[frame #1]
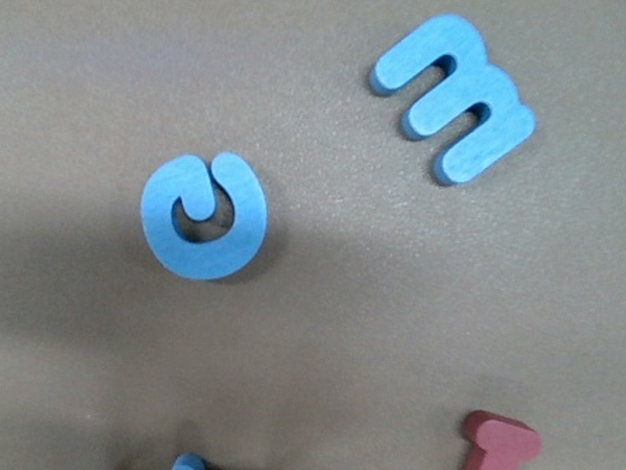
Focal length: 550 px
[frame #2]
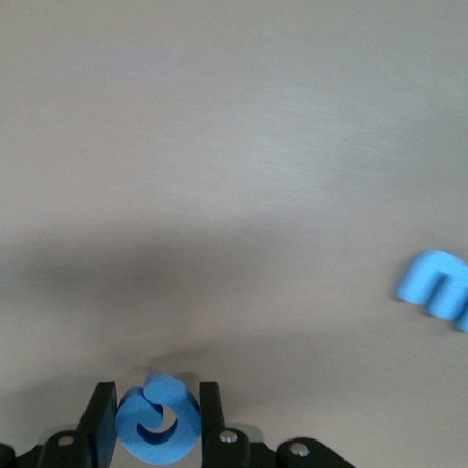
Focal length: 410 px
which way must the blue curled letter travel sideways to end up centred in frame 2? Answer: right
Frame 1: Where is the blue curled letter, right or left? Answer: left
